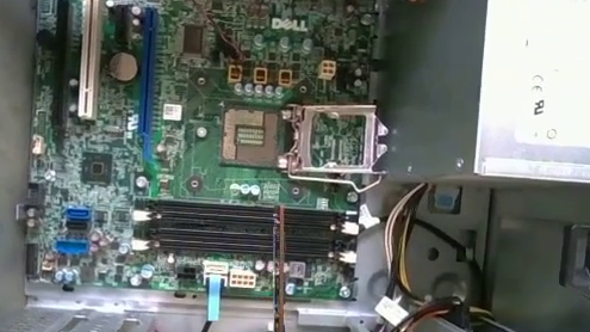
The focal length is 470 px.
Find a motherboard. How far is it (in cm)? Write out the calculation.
Location: (187, 88)
Endpoints: (35, 109), (373, 122)
Apparent span = √((373 - 35)² + (122 - 109)²) = 338 px
Real span ≈ 24.0 cm
Depth = focal length · real span / apparent span = 470 · 24.0 / 338 = 33.4 cm
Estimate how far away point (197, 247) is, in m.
0.344
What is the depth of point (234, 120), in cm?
34.3
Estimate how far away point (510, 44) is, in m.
0.210
